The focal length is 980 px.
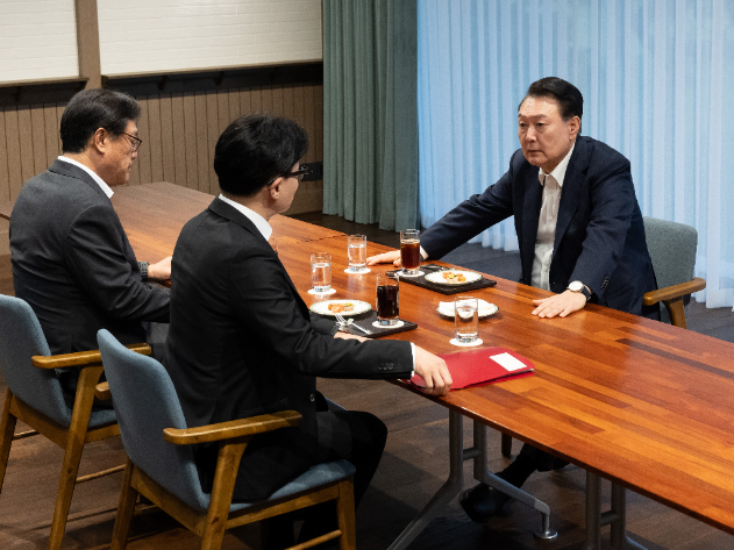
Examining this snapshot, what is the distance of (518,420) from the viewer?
7.03ft

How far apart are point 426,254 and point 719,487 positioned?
6.32ft

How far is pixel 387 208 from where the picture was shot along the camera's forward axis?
7.67 metres

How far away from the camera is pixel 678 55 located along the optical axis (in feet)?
18.1

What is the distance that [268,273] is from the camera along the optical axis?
231 centimetres

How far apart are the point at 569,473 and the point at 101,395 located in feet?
5.81

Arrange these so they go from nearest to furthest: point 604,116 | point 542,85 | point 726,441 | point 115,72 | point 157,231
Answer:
point 726,441 → point 542,85 → point 157,231 → point 604,116 → point 115,72

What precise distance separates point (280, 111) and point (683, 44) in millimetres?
3600

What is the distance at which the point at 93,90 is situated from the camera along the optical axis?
328 cm

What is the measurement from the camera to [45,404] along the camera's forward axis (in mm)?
2894

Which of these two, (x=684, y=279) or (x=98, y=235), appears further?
(x=684, y=279)

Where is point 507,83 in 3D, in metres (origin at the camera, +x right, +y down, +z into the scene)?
(0.97, -1.32, 6.76)

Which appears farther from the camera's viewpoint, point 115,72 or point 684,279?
point 115,72

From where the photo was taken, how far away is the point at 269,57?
7962mm

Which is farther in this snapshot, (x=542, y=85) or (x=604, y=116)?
(x=604, y=116)

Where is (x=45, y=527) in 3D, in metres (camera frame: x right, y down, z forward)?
(-1.06, 0.84, 3.25)

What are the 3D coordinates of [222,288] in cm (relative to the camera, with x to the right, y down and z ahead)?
(-34, 3, 232)

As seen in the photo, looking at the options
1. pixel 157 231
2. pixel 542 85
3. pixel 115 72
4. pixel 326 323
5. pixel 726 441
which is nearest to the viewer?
pixel 726 441

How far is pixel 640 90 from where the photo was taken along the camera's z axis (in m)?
5.81

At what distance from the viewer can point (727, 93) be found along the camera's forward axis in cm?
534

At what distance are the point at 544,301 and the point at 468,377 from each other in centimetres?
66

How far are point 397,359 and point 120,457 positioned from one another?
1848 mm

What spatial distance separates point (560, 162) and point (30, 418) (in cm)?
193
